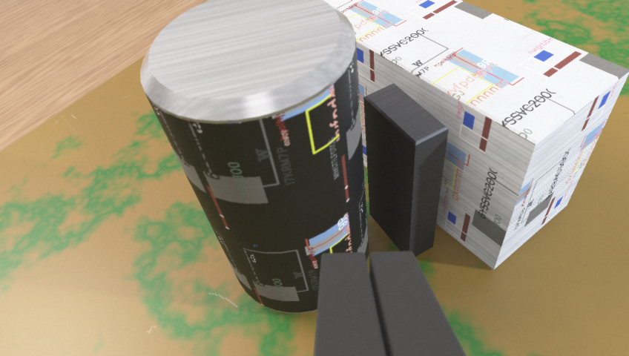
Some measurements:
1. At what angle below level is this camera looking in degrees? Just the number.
48
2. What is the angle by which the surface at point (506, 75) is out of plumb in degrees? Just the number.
90
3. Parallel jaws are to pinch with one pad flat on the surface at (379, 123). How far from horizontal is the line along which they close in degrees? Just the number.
0
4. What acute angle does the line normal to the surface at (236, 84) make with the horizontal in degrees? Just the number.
90
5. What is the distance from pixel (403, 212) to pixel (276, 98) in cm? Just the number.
10
